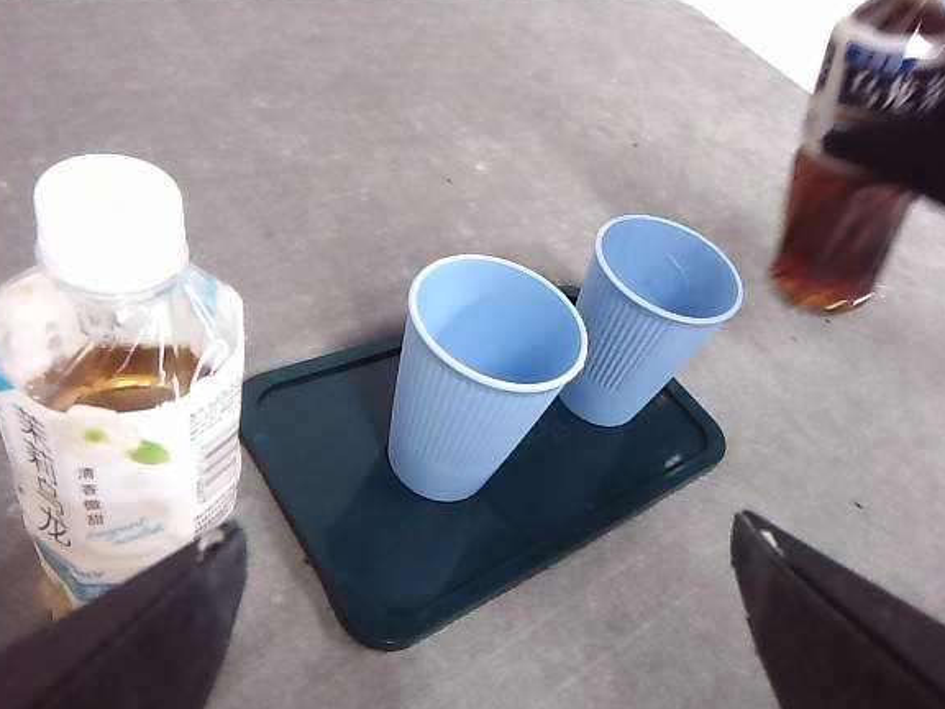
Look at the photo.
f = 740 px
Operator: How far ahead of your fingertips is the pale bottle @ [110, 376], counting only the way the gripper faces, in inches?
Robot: 2.4 in
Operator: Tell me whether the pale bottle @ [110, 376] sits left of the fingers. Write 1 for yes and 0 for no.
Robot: 1
